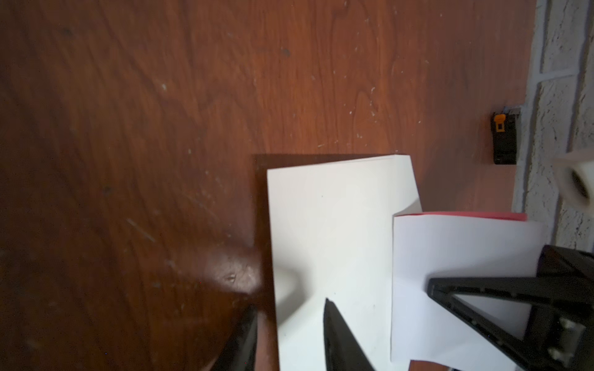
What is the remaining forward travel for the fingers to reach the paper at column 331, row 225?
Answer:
about 1.5 inches
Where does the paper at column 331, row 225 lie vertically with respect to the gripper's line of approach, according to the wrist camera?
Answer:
up by 0.7 inches
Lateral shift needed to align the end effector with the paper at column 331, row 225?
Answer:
right by 0.9 inches
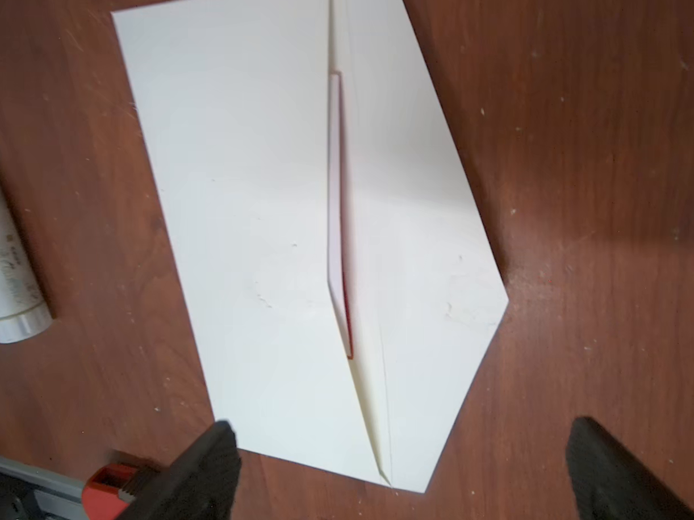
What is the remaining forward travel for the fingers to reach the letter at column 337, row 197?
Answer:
about 3.4 inches
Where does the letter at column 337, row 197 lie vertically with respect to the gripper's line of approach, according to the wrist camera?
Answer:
up by 0.9 inches
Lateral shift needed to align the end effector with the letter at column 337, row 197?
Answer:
left by 1.0 inches
